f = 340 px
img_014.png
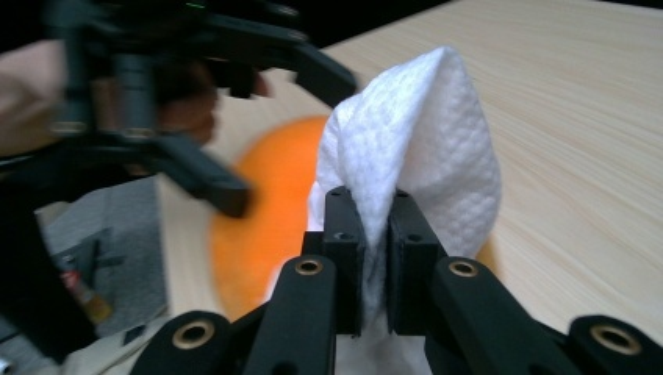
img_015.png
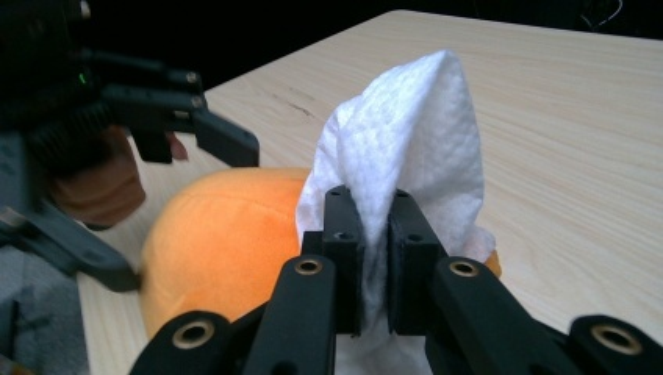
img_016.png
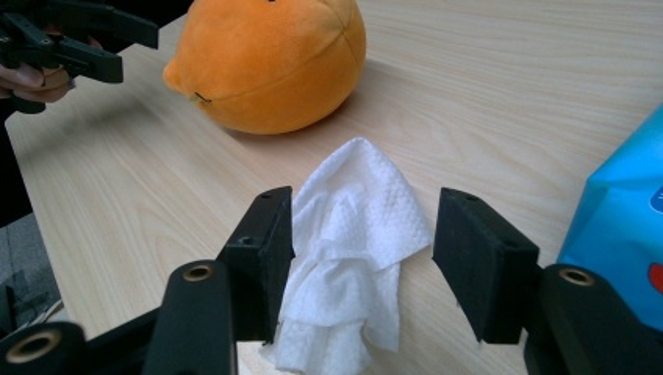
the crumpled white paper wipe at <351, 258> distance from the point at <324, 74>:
12.5 centimetres
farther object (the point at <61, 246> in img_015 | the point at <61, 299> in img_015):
the point at <61, 299> in img_015
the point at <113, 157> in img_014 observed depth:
12.9 centimetres
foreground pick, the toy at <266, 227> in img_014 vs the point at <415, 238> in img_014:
the point at <415, 238> in img_014
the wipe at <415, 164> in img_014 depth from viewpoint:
9.7 centimetres
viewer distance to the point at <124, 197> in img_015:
20.1 centimetres
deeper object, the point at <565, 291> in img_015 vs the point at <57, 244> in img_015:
the point at <565, 291> in img_015
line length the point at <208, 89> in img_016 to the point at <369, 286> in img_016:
16.2 centimetres
